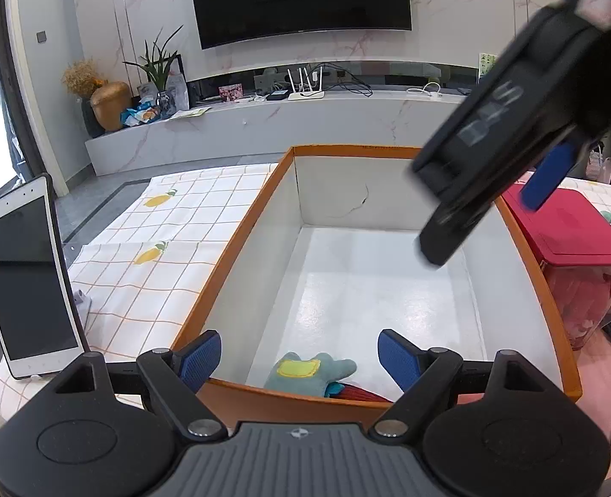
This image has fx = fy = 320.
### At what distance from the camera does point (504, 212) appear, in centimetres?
22.8 cm

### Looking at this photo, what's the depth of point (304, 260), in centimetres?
37.7 cm

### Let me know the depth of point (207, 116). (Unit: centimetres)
168.4 cm

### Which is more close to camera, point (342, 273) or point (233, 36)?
Point (342, 273)

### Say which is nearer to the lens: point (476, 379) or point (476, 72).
Point (476, 379)

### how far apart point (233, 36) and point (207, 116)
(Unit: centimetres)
51.1 cm

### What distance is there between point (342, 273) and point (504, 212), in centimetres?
18.9 cm

